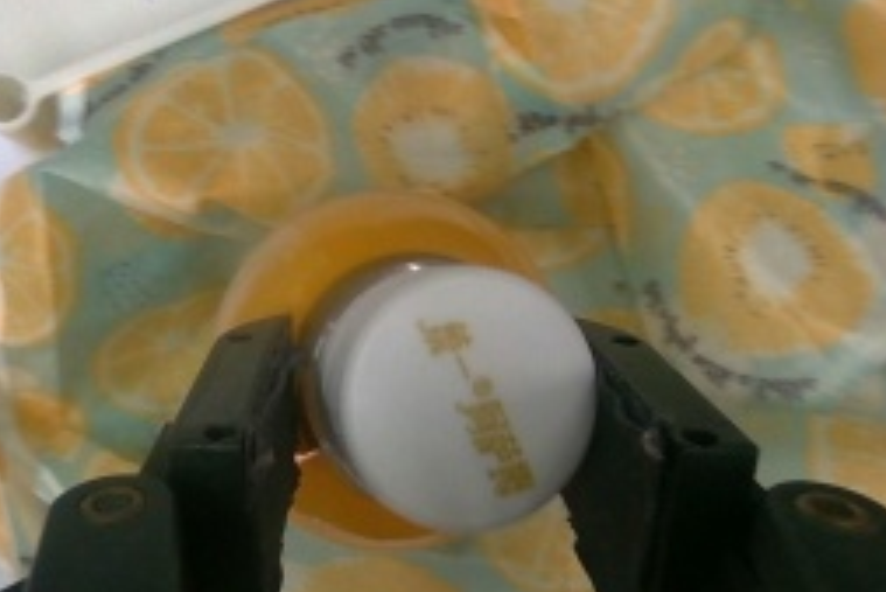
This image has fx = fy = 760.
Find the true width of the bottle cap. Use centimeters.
3.3
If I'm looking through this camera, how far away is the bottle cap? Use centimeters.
8.8
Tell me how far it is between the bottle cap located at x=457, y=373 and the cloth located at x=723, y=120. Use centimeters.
16.1
